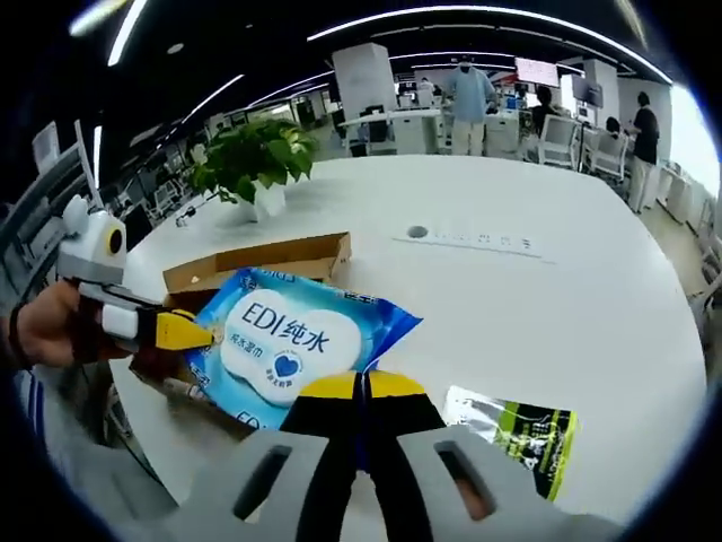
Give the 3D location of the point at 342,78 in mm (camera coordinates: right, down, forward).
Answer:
(-432, -4145, 3993)

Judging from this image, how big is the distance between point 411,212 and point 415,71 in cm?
596.9

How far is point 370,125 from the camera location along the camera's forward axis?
3.84 metres

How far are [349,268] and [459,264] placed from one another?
0.605 ft

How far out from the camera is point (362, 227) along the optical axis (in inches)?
19.70

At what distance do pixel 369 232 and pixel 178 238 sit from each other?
843 millimetres

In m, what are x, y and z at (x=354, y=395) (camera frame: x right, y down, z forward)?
(-0.003, 0.053, 0.088)

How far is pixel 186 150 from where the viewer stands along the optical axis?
399.6cm

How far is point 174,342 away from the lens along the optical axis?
0.400ft

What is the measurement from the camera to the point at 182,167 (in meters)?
4.00

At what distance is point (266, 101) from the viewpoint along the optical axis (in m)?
4.49

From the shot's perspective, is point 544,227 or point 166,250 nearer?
point 544,227

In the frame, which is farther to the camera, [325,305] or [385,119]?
[385,119]

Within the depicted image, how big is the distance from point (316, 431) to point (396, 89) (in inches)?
228.81

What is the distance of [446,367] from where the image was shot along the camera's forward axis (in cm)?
23.9

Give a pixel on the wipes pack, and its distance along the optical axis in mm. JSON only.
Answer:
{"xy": [296, 342], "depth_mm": 139}

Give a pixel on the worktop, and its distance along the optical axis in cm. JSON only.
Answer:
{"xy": [542, 282], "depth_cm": 28.9}

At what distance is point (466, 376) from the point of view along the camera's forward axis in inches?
8.80

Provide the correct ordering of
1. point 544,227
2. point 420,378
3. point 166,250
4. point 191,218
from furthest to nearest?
1. point 191,218
2. point 166,250
3. point 544,227
4. point 420,378
